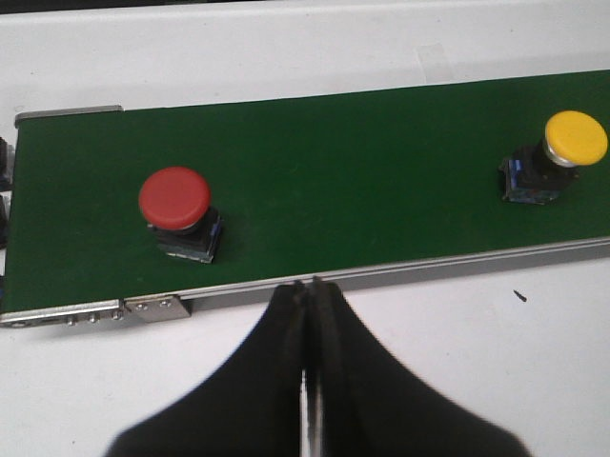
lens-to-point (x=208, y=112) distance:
0.362 meters
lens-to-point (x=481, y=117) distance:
0.375 meters
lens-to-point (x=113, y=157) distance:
0.342 meters
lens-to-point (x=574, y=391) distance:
0.366 meters
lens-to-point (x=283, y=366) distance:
0.079 meters
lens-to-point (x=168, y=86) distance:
0.451 meters
